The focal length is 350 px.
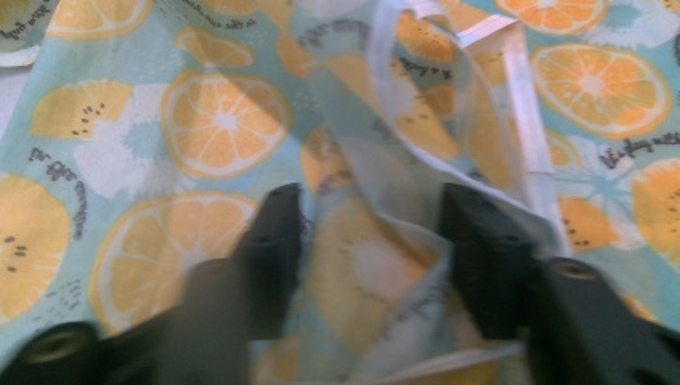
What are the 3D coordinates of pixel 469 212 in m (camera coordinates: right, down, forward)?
(0.030, 0.005, 0.080)

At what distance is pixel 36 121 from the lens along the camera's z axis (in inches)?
4.18

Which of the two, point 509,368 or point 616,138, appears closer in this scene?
point 509,368

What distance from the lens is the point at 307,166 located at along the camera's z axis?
109 millimetres

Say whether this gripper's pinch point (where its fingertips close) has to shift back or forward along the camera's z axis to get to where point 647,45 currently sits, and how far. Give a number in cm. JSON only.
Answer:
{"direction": "forward", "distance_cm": 3.6}

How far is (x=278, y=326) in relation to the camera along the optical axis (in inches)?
2.99

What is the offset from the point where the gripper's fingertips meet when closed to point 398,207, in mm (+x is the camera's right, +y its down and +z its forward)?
(8, -2, -16)

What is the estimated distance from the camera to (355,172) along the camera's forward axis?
100mm

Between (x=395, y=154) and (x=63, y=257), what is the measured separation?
0.09 m

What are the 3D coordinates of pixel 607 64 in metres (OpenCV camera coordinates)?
(0.111, -0.053, 0.144)

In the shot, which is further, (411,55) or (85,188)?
(411,55)

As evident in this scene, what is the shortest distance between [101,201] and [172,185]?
1.9cm

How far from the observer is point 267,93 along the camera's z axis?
12.2 centimetres

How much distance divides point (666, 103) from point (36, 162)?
0.22m

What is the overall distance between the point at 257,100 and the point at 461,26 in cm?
9.4

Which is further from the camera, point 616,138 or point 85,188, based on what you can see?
point 616,138

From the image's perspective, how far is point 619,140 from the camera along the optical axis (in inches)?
4.97

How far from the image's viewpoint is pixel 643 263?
10.5 centimetres

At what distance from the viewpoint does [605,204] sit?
0.11m

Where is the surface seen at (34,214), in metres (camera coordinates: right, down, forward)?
(-0.084, 0.006, 0.095)

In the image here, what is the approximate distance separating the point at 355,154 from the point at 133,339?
69mm

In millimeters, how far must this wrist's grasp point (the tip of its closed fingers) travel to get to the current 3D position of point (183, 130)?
65

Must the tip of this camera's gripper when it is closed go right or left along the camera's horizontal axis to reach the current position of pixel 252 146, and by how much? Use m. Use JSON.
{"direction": "left", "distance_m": 0.037}

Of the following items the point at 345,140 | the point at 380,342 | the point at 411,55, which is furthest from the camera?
the point at 411,55

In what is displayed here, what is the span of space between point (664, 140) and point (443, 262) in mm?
105

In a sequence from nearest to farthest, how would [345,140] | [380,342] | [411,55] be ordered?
1. [380,342]
2. [345,140]
3. [411,55]

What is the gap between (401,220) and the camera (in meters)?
0.09
